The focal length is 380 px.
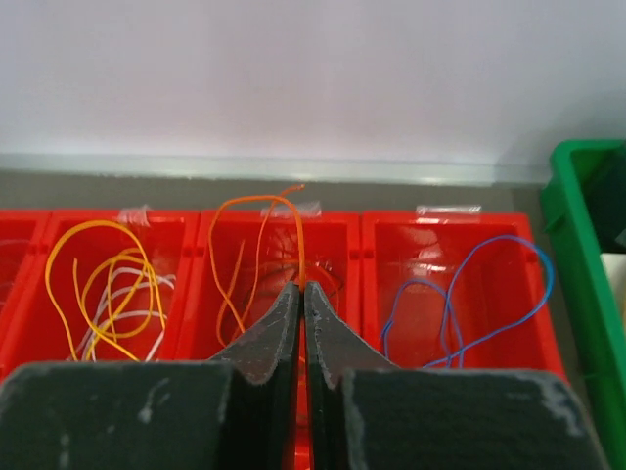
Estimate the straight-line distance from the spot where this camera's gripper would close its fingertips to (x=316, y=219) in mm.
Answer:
136

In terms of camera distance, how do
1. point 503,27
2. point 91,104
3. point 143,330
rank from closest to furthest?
1. point 503,27
2. point 143,330
3. point 91,104

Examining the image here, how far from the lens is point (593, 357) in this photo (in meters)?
0.28

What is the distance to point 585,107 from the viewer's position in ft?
1.08

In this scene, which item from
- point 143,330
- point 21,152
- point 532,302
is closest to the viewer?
point 532,302

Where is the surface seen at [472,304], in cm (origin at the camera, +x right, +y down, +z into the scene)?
(13.7, 5.6, 32.6)

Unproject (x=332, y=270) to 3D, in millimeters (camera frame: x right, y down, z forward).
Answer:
(17, 28, 337)

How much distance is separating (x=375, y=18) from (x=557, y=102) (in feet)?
0.59

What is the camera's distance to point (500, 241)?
0.29 metres

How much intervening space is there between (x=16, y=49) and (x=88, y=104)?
66 mm

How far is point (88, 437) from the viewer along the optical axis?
0.098 feet

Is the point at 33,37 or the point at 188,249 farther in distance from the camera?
the point at 33,37

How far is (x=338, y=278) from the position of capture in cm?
33.4

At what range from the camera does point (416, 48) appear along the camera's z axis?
292 millimetres

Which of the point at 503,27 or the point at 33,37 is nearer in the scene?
the point at 503,27

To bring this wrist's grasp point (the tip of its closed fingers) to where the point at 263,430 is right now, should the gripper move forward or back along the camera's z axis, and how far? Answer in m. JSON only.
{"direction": "back", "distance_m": 0.099}

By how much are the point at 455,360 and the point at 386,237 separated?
0.374 ft

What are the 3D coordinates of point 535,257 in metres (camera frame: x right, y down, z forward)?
(0.153, 0.013, 0.261)

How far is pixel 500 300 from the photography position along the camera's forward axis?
0.30 meters

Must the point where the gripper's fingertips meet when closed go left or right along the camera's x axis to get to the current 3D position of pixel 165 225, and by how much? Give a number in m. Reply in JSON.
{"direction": "left", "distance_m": 0.109}

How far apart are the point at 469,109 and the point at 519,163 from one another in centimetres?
10.4

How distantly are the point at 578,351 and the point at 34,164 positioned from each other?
0.58m

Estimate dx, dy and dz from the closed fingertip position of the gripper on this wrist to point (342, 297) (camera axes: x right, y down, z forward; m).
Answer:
(0.029, 0.030, 0.177)

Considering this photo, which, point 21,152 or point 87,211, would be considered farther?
point 21,152

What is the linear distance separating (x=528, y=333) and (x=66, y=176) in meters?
0.47

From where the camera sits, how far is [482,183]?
1.290ft

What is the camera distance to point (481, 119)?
1.158 ft
